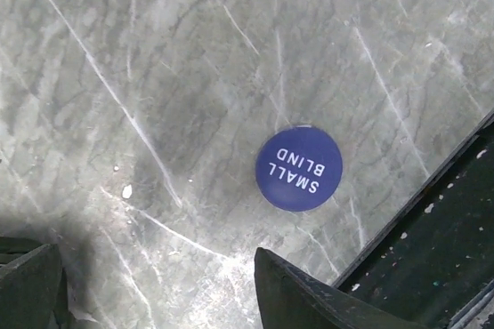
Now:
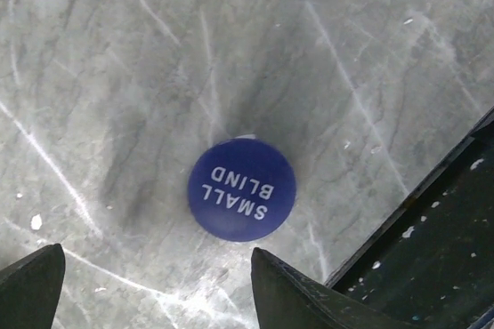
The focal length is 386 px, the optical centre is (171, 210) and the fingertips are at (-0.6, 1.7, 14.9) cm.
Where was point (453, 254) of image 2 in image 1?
[465, 228]
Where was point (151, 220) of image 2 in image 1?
[223, 192]
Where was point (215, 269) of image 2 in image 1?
[273, 236]
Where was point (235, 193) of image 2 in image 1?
[294, 170]
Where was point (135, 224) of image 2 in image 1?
[210, 195]
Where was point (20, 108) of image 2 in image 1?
[128, 96]
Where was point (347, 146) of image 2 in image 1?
[382, 136]
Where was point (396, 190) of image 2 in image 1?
[420, 173]
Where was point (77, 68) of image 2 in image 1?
[178, 68]
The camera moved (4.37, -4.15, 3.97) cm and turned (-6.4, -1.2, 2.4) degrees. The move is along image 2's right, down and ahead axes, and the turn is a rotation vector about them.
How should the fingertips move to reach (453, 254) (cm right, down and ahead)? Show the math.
Match in image 1: (465, 228)
Lens distortion: small
Without the rotation = (465, 228) rotated by (6.4, 1.2, -2.4) degrees = (478, 172)
Shift in y = 172 - 254 = -82 px
Pixels from centre = 172 - 210 = -38 px
Depth = (focal length · move down - pixels from centre · move ahead) / shift = (386 · (-4.15) - (-38) · 3.97) / (-82) = (-1601.9 - (-150.86)) / (-82) = -1451.04 / (-82) = 17.7 cm
Right of the camera ≈ 13.1 cm
Down from the camera ≈ 2.1 cm
Offset = (right, down, depth) - fingertips = (13.1, 2.1, 17.7) - (-0.6, 1.7, 14.9) = (13.7, 0.4, 2.8) cm
Between the fingers? no
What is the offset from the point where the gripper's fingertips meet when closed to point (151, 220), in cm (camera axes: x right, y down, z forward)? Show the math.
Match in image 1: (223, 192)
Lens distortion: small
Without the rotation = (223, 192) rotated by (6.4, 1.2, -2.4) degrees = (230, 146)
Shift in x = 230 - 151 = 79 px
Pixels from centre = 230 - 171 = 59 px
Depth = (focal length · move right - pixels from centre · move ahead) / shift = (386 · 4.37 - 59 · 3.97) / 79 = (1686.82 - 234.23) / 79 = 1452.59 / 79 = 18.4 cm
Right of the camera = (x - centre x) · depth / focal length = (151 - 171) · 18.4 / 386 = -1.0 cm
Down from the camera = (y - centre y) · depth / focal length = (220 - 210) · 18.4 / 386 = 0.5 cm
Offset = (right, down, depth) - fingertips = (-1.0, 0.5, 18.4) - (-0.6, 1.7, 14.9) = (-0.4, -1.2, 3.5) cm
Between the fingers? no
